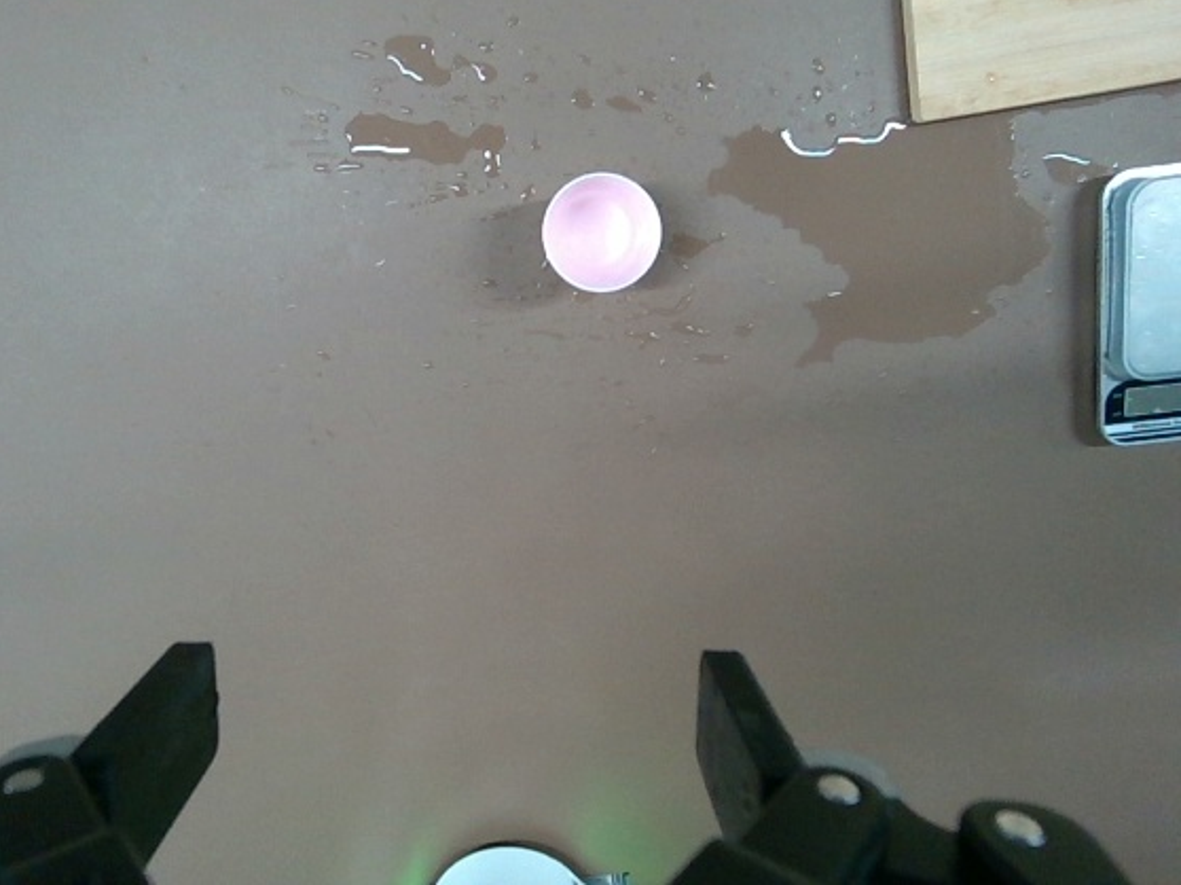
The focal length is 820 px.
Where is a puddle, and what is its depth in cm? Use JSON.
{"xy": [919, 212], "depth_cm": 60.5}
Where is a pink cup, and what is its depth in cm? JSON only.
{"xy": [600, 227], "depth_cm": 57.4}
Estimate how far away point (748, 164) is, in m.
0.601
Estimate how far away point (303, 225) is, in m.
0.618
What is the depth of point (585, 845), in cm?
71.6
